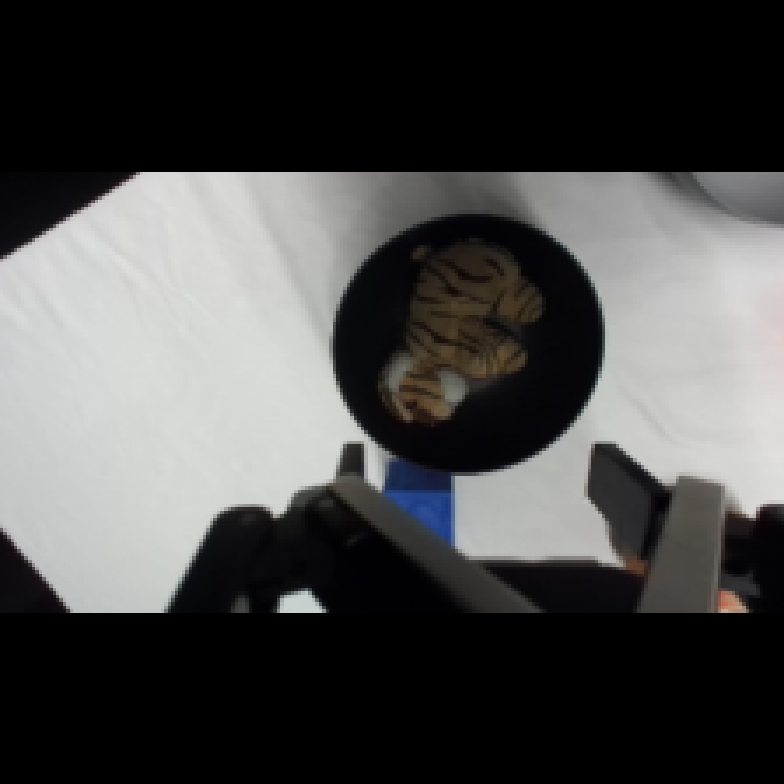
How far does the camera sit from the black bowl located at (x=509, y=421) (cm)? approximately 32.5cm
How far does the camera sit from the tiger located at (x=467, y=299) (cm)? approximately 27.7cm
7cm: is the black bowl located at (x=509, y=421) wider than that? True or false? true
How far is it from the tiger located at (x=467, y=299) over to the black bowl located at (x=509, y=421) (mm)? approximately 104mm
